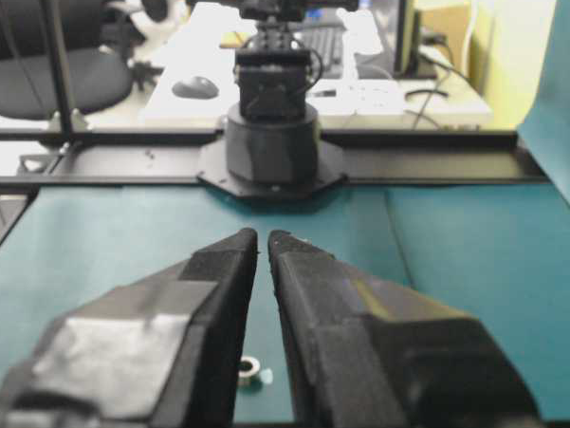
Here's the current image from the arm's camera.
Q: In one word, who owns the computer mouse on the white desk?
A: Unknown
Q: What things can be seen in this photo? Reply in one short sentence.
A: A black gripper, a small pale ring on a teal surface, a black robot base, a computer mouse, a keyboard, cables and an office chair.
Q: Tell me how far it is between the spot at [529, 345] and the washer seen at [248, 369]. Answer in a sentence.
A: The distance of the spot at [529, 345] from the washer seen at [248, 369] is about 9.9in.
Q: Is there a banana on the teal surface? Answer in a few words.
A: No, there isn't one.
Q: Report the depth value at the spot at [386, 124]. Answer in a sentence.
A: The distance from the camera to the spot at [386, 124] comes out to 42.6in.
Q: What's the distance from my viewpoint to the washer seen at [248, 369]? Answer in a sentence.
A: The distance from the camera to the washer seen at [248, 369] comes out to 20.5in.
